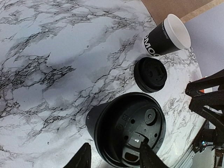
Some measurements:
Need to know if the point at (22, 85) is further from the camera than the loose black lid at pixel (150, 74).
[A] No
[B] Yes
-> A
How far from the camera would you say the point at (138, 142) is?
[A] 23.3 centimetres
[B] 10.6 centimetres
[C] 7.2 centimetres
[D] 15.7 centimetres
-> B
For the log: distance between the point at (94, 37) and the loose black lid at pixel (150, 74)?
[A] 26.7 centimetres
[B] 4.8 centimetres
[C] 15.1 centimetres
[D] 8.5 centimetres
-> C
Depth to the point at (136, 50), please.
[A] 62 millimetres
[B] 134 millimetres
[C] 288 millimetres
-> C
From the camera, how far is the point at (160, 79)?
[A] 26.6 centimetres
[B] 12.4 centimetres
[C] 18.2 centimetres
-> A
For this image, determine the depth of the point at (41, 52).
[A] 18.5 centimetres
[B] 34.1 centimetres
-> A
